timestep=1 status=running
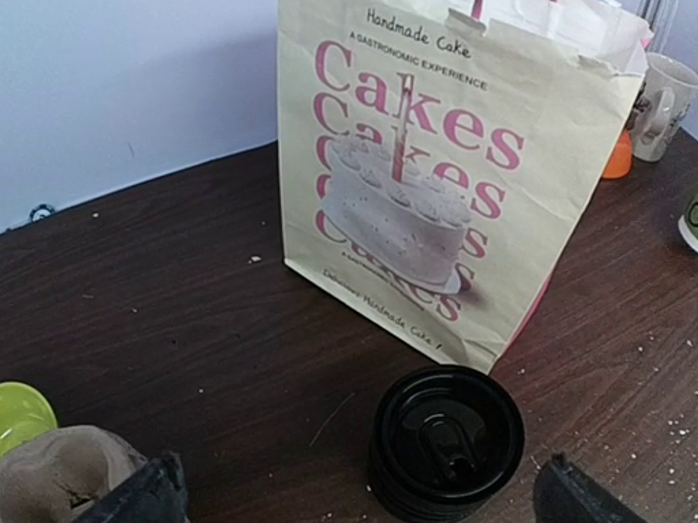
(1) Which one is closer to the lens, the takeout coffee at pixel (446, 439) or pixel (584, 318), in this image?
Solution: The takeout coffee at pixel (446, 439)
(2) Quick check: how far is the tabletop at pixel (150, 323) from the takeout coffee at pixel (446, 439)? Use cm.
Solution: Around 27.7 centimetres
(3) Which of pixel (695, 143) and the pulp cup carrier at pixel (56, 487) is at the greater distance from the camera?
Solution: Pixel (695, 143)
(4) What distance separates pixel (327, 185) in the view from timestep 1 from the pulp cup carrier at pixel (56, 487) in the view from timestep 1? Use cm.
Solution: Around 27.3 centimetres
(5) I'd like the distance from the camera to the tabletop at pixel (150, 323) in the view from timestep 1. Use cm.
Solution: Around 38.9 centimetres
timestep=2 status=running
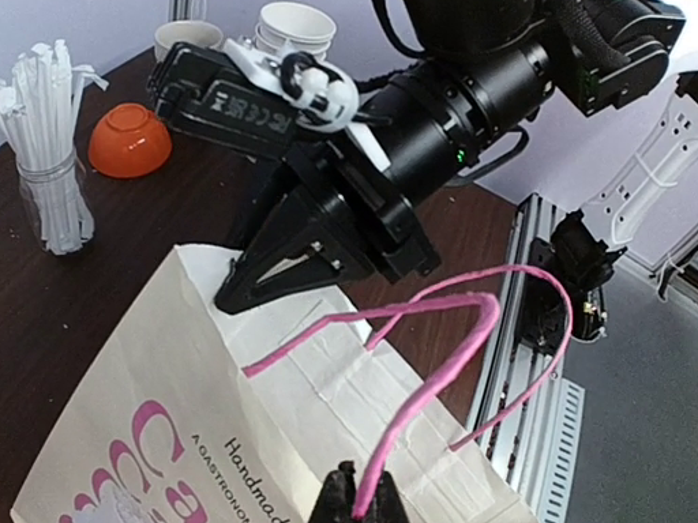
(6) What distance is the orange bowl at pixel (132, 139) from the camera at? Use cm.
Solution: Around 51.5 centimetres
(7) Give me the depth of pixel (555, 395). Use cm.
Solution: Around 50.5 centimetres
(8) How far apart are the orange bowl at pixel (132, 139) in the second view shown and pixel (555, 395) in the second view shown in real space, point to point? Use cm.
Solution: Around 61.1 centimetres
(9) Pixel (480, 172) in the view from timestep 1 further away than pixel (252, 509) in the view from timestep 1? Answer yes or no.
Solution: No
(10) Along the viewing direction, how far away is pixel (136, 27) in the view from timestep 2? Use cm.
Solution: Around 66.6 centimetres
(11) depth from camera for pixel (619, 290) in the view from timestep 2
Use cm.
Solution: Around 65.6 centimetres
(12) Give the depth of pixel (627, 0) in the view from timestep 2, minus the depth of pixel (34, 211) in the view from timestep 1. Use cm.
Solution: -31.4 centimetres
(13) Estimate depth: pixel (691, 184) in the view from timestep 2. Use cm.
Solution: Around 59.4 centimetres
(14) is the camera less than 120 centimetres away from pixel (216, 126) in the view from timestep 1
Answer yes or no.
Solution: Yes
